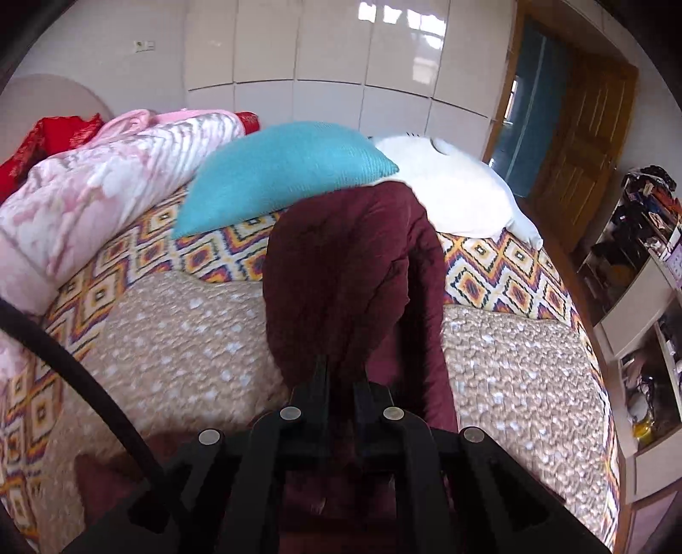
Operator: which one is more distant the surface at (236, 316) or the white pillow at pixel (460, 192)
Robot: The white pillow at pixel (460, 192) sits farther back.
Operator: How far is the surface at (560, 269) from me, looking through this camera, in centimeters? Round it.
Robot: Looks like 147cm.
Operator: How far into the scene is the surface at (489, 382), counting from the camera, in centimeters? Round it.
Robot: Maybe 30cm.
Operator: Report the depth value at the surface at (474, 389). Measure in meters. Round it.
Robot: Roughly 0.29m.
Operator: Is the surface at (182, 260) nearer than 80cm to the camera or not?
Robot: yes
